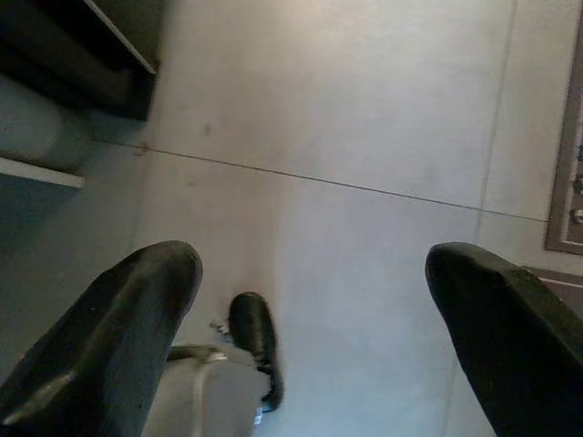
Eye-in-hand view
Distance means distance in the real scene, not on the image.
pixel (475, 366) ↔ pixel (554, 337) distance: 1.0 in
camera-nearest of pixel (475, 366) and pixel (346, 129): pixel (475, 366)
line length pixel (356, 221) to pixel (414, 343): 9.0 in
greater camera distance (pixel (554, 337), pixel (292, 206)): pixel (292, 206)
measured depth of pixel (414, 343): 24.2 in
